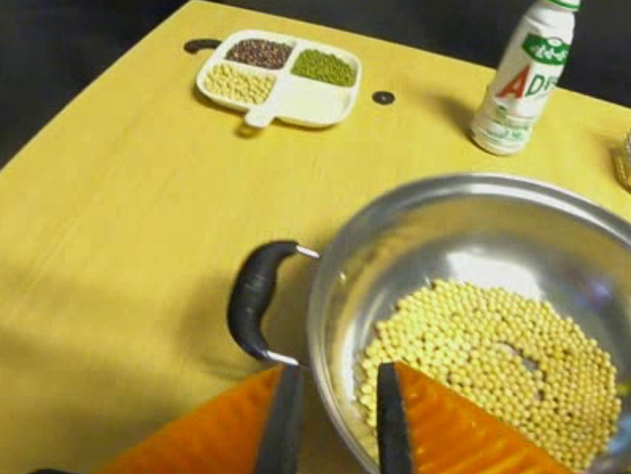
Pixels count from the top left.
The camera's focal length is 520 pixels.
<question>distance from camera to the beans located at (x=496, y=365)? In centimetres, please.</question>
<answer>Its depth is about 32.1 centimetres.</answer>
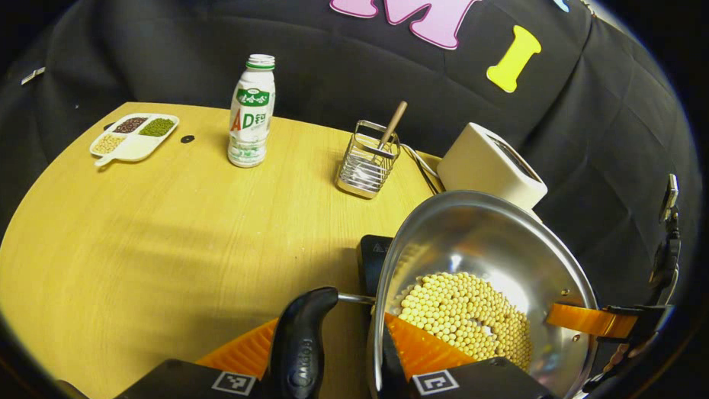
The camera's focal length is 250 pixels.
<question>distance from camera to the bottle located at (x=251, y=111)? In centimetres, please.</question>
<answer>Its depth is about 30.3 centimetres.</answer>
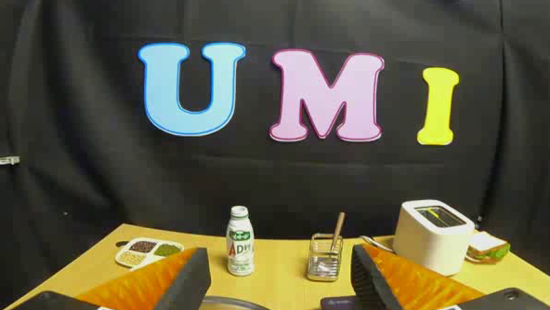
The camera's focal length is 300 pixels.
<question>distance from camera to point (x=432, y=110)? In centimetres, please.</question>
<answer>Its depth is about 94.9 centimetres.</answer>
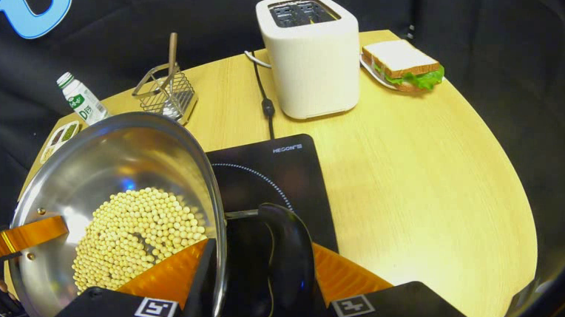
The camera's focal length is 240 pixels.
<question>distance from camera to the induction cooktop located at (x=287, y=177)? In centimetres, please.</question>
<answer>Its depth is about 26.4 centimetres.</answer>
